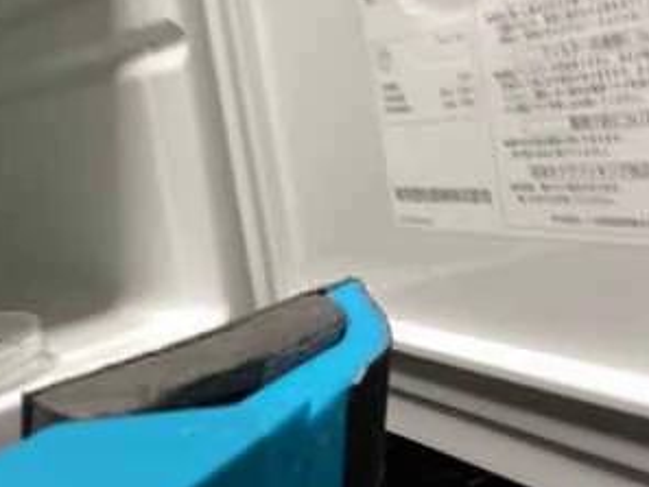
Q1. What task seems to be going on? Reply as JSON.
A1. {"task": "moving a gripper around an open white appliance"}

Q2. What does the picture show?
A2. A blue and dark grey gripper is in front of an open white appliance, with printed text on one inner surface.

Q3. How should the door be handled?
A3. Move it gently by its edge and keep the gripper from scraping its inner surface.

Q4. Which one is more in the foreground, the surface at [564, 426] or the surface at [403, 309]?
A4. the surface at [564, 426]

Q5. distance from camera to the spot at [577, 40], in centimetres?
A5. 29.3 centimeters

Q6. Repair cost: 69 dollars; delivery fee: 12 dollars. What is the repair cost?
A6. 69 dollars

